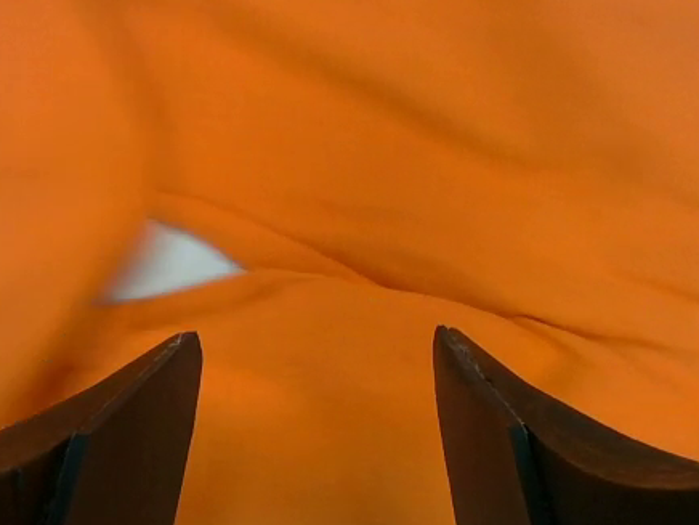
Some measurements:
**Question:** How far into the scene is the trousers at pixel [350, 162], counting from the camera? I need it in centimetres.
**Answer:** 26.1

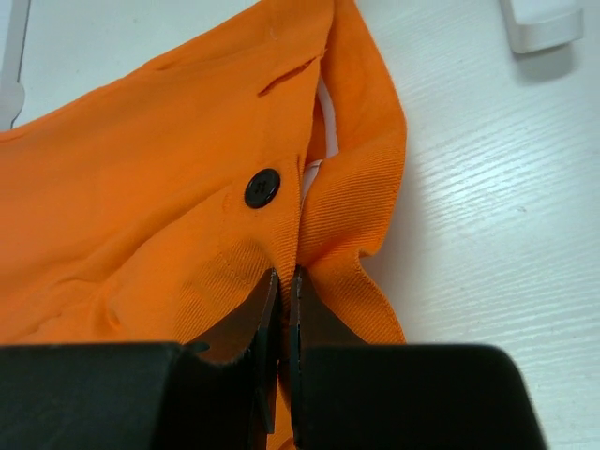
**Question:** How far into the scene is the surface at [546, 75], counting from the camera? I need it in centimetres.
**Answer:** 21.3

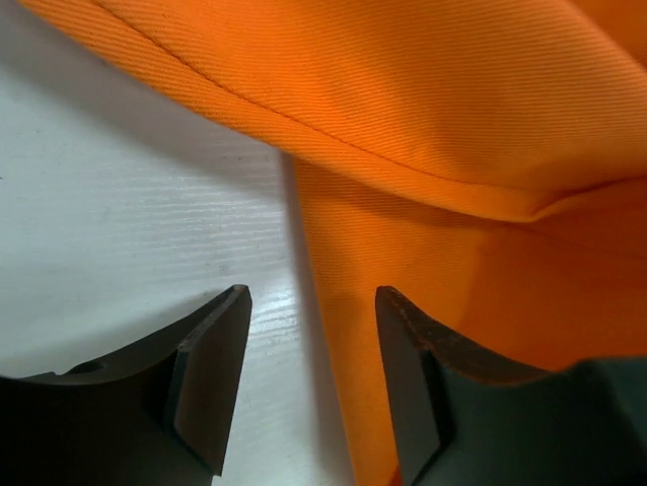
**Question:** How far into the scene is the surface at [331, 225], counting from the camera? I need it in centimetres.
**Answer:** 15.2

